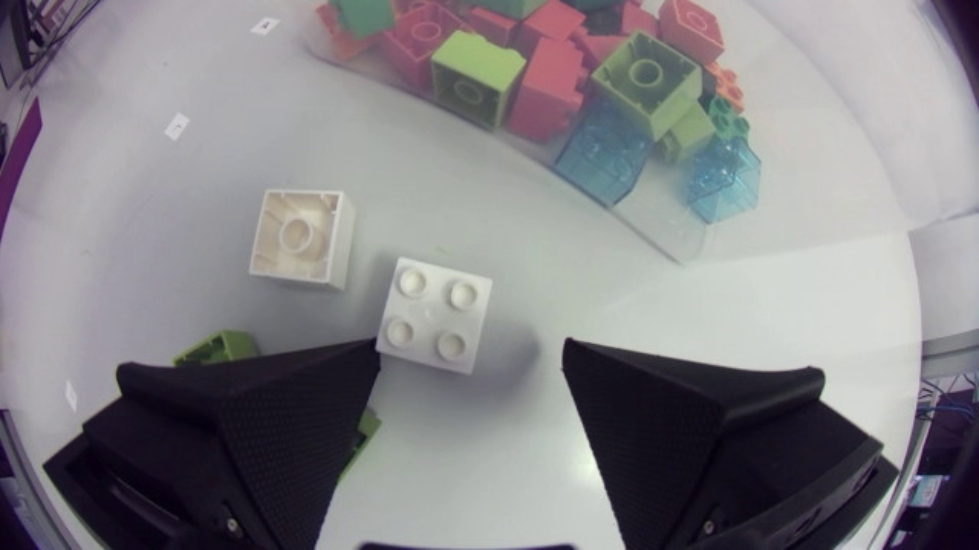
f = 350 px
**how wide is the white four-stud brick at (x=436, y=313), more than 70 mm?
(1) Yes
(2) No**
(2)

**Is it the upturned white brick at (x=302, y=237) or the worktop at (x=643, y=329) that's farther from the camera?
(1) the worktop
(2) the upturned white brick**
(1)

